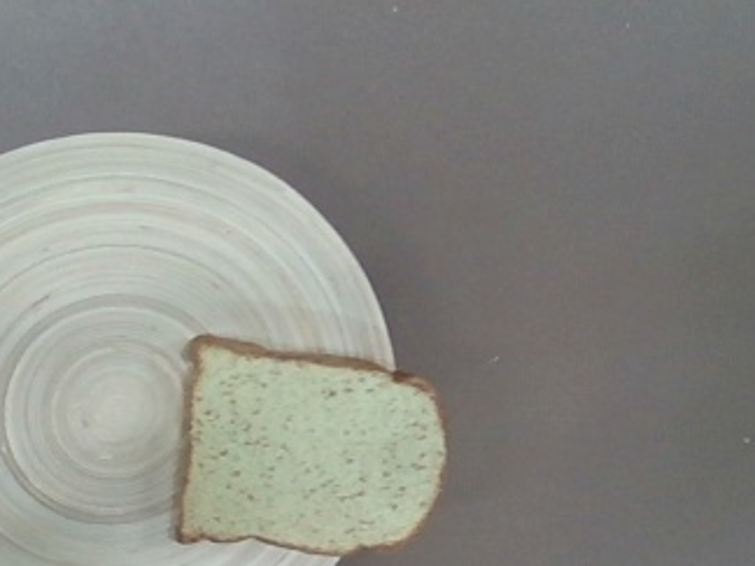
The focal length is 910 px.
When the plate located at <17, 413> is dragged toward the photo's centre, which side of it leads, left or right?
Right.

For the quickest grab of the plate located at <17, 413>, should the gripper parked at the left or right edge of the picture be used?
Left.

